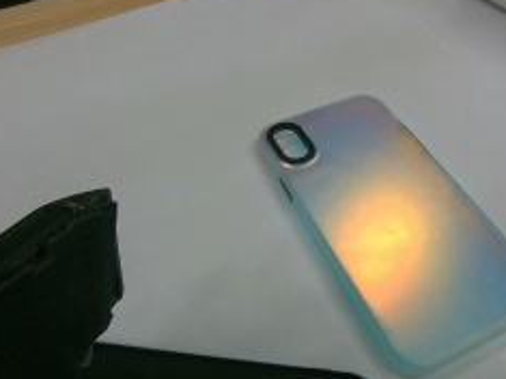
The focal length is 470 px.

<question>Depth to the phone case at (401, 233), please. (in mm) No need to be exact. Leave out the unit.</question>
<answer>200</answer>
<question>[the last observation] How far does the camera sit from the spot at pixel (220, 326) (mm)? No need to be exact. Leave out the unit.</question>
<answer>189</answer>
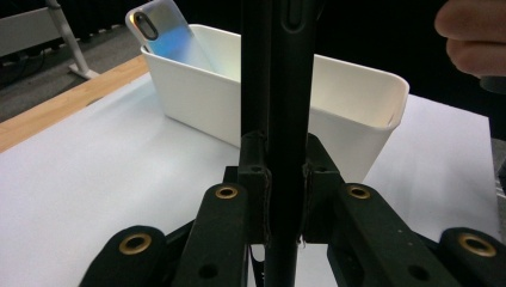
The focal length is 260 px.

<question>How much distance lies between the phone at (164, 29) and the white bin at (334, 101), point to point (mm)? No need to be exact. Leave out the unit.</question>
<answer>218</answer>
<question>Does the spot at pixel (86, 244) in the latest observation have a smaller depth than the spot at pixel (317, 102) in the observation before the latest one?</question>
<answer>Yep</answer>
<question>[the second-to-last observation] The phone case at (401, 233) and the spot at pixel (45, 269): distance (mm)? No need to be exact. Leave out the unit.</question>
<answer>162</answer>
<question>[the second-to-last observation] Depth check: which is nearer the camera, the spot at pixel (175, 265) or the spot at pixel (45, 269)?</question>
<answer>spot at pixel (45, 269)</answer>
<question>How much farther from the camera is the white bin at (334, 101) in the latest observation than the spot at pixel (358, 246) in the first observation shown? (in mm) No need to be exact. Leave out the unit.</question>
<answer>108</answer>
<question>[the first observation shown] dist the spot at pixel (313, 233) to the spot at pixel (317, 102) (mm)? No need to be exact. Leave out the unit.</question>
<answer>98</answer>
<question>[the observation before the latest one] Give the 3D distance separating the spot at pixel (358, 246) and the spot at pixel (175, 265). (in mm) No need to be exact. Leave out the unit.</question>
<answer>80</answer>
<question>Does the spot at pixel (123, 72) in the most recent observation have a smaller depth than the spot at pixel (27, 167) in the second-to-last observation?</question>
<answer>Nope</answer>
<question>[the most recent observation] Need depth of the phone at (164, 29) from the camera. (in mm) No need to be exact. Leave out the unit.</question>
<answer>303</answer>
